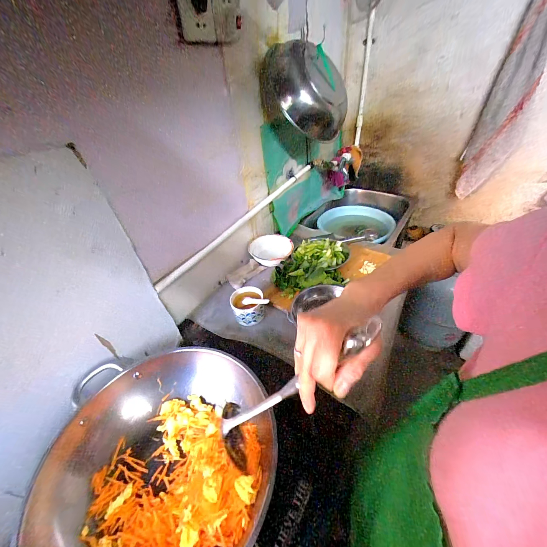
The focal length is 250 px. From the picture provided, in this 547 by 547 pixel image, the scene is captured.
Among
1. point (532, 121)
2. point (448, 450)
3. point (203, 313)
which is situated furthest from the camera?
point (532, 121)

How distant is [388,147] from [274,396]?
4.248 feet

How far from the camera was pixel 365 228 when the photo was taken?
4.149ft

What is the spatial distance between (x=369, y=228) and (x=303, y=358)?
1132 millimetres

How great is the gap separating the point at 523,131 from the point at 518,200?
26.4cm

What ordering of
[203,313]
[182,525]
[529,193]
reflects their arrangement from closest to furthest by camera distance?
[182,525]
[203,313]
[529,193]

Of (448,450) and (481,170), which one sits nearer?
(448,450)

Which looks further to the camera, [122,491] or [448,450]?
[122,491]

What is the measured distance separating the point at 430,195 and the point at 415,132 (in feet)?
0.987

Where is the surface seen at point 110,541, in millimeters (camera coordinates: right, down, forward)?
(-233, 384, 363)

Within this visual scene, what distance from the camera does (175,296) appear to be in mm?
775

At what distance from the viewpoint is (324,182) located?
1193 millimetres

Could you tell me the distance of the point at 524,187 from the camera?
1012mm

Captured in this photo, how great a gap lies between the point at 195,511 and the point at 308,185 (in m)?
1.140

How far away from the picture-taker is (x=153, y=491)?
0.419 m

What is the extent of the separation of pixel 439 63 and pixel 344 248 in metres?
0.720

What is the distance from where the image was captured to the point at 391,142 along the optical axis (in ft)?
3.930

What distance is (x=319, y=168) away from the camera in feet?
3.558

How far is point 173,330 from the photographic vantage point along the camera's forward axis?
2.168 feet

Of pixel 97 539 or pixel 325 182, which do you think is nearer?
pixel 97 539

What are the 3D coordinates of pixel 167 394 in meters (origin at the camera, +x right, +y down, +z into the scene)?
(-0.218, 0.248, 0.519)

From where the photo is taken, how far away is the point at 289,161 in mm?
1014

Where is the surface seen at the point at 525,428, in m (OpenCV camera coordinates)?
(0.159, 0.098, 0.160)
